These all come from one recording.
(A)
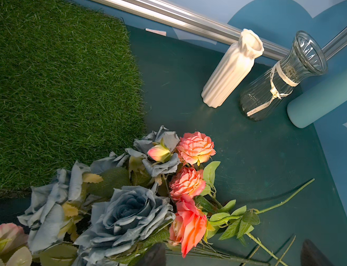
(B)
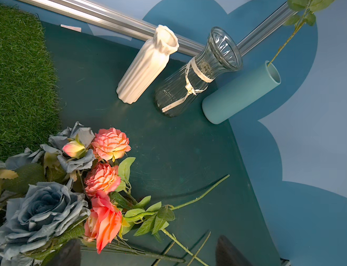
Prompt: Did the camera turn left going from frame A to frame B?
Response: no

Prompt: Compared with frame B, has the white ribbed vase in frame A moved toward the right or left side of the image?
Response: right

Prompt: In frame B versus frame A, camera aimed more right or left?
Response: right

